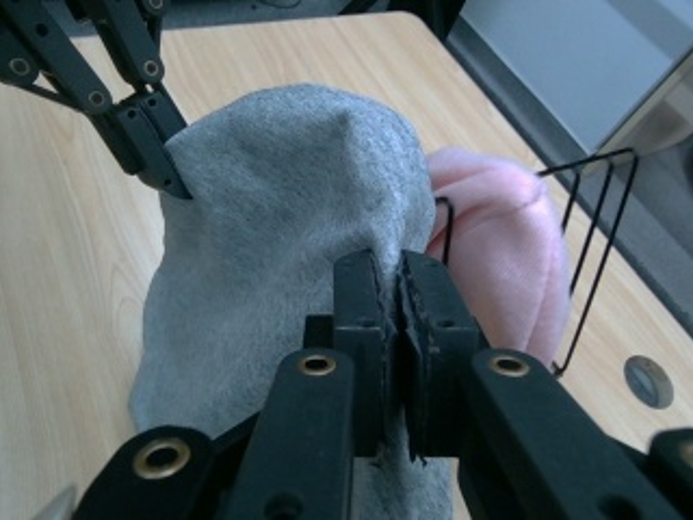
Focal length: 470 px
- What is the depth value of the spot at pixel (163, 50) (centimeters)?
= 50
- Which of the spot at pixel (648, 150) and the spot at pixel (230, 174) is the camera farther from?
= spot at pixel (648, 150)
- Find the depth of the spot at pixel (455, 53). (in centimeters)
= 177
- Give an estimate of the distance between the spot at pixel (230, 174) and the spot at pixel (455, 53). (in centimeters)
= 184
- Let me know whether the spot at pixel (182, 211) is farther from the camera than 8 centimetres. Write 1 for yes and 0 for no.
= 1
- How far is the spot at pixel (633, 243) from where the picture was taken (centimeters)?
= 140
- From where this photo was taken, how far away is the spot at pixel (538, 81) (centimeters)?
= 156
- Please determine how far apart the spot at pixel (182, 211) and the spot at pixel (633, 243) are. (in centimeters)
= 153
